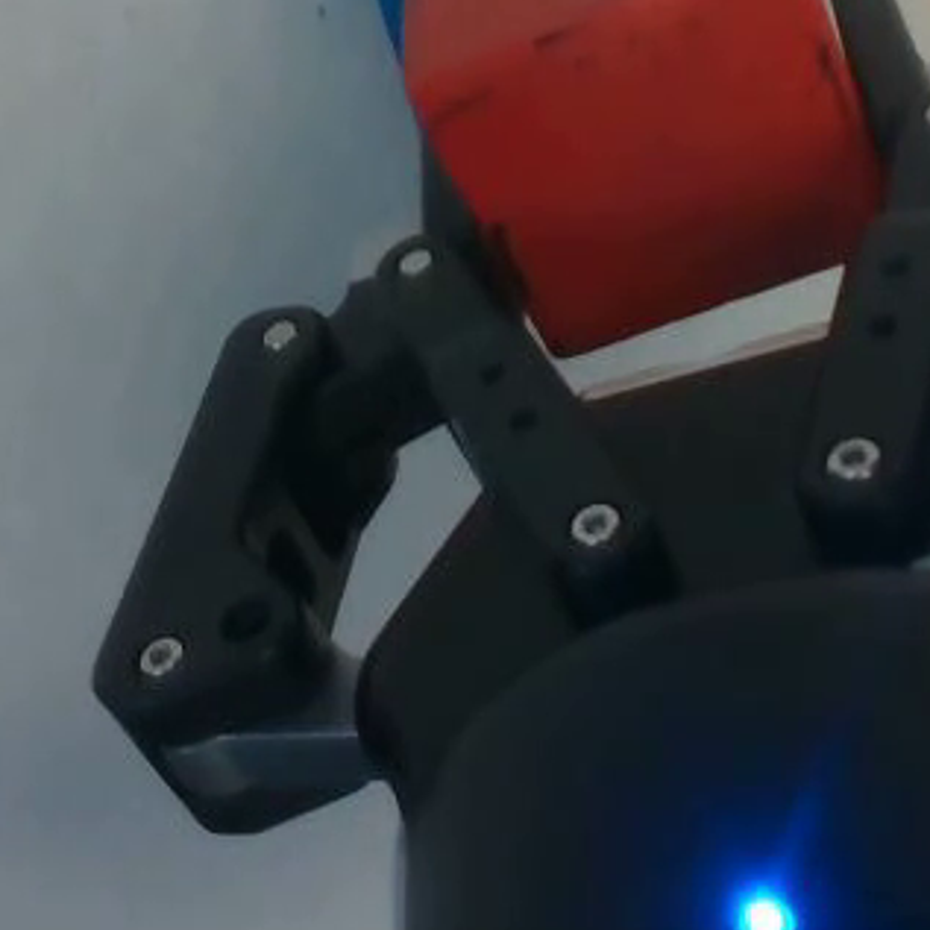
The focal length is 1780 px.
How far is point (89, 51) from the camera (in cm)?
32.2
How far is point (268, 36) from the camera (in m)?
0.321
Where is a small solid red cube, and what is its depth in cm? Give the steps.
Pixel: (632, 89)
Endpoints: (430, 143), (825, 4)
Span in the image = sqrt((825 - 430)^2 + (143 - 4)^2) = 419 px
Real span: about 4.4 cm
Depth = focal length * real span / span in the image = 1780 * 4.4 / 419 = 18.7 cm
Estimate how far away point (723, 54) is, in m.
0.188
